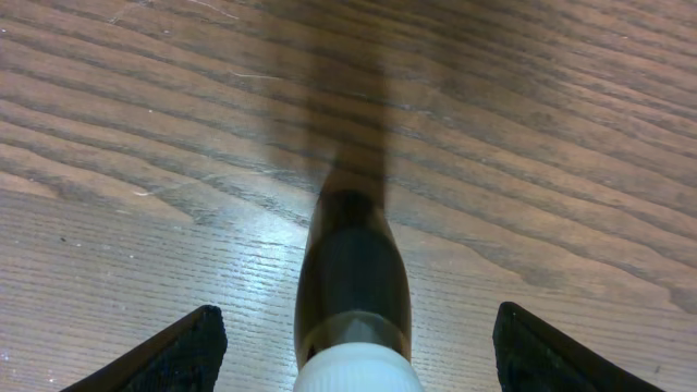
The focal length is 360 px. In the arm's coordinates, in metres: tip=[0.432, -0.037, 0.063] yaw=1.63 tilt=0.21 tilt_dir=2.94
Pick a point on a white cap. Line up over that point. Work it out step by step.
White cap: at (354, 366)
Where the gripper would land: (339, 229)
Offset right in the image ≈ 0.000 m
Offset up in the image ≈ 0.008 m (measured parallel to the ground, though from here the point appears below the landing spot)
Image right, in the arm's axes = (cos(yaw), sin(yaw)) = (cos(1.63), sin(1.63)) = (-0.059, 0.998)
Image up, in the arm's axes = (-sin(yaw), cos(yaw)) = (-0.998, -0.059)
Move = offset right × image right + offset up × image up = 0.000 × (-0.059, 0.998) + 0.008 × (-0.998, -0.059) = (-0.008, 0.000) m
Target = tip + move = (0.432, -0.037) + (-0.008, 0.000) = (0.424, -0.037) m
Length of the move = √((-0.008)² + 0.000²) = 0.008 m
Lined up before moving (within 0.02 m)? 0.008 < 0.02, so yes
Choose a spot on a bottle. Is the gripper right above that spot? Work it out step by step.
Bottle: at (354, 304)
Where the gripper would land: (339, 229)
Offset right in the image ≈ 0.003 m
Offset up in the image ≈ 0.009 m (measured parallel to the ground, though from here the point appears below the landing spot)
Image right, in the arm's axes = (cos(yaw), sin(yaw)) = (cos(1.63), sin(1.63)) = (-0.059, 0.998)
Image up, in the arm's axes = (-sin(yaw), cos(yaw)) = (-0.998, -0.059)
Move = offset right × image right + offset up × image up = 0.003 × (-0.059, 0.998) + 0.009 × (-0.998, -0.059) = (-0.009, 0.002) m
Target = tip + move = (0.432, -0.037) + (-0.009, 0.002) = (0.423, -0.035) m
Length of the move = √((-0.009)² + 0.002²) = 0.009 m
Lined up (within 0.02 m)? 0.009 < 0.02, so yes
